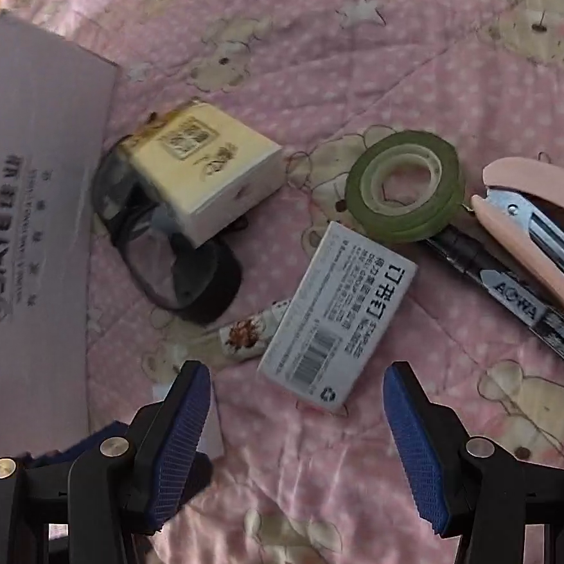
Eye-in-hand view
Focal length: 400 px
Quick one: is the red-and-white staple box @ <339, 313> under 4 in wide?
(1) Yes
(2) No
(1)
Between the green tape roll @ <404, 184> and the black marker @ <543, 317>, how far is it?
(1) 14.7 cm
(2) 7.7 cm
(2)
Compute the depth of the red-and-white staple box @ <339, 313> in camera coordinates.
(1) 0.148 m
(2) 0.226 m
(1)
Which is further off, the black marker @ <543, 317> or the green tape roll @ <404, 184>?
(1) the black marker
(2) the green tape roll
(2)
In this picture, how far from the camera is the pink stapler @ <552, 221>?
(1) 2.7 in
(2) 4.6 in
(2)
